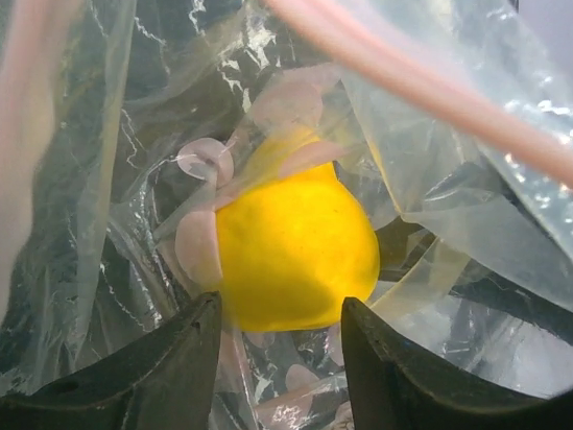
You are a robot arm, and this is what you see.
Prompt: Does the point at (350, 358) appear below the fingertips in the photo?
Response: Yes

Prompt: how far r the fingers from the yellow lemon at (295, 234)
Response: About 1.0 inches

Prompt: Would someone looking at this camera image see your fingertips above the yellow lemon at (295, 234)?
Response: No

